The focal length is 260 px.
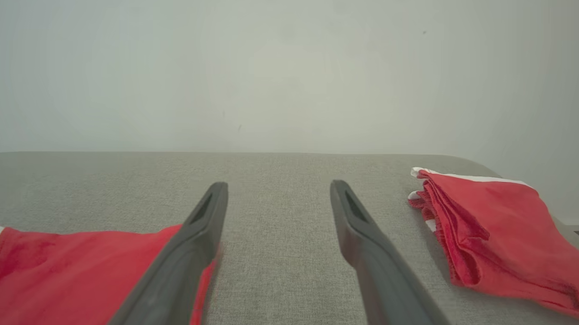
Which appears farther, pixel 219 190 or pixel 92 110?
pixel 92 110

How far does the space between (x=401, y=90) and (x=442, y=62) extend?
0.298ft

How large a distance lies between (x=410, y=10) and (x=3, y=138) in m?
1.00

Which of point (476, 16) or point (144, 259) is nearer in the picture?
point (144, 259)

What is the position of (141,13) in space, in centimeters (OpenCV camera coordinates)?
(-28.9, -29.1, 51.4)

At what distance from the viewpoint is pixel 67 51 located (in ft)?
1.79

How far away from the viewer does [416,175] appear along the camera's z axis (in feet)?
1.02

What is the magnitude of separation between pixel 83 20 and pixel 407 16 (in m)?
0.64

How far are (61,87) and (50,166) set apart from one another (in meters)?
0.28

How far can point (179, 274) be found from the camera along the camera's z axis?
2.66 inches

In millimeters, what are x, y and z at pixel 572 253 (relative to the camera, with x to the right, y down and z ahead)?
(248, 79, 209)

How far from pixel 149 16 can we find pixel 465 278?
64.4cm

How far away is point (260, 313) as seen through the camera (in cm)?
18.9

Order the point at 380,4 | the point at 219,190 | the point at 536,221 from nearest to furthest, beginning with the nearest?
the point at 219,190, the point at 536,221, the point at 380,4

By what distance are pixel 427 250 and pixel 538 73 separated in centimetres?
55.4

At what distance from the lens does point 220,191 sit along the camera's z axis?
0.338ft

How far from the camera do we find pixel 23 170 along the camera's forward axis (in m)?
0.39

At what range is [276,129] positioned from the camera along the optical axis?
0.60 m

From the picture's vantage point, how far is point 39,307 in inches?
6.42

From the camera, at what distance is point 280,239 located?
25.5 cm

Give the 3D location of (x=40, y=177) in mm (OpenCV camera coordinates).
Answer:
(-365, 22, 364)

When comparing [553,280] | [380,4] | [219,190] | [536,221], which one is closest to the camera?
[219,190]

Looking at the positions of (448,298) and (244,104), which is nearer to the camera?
(448,298)
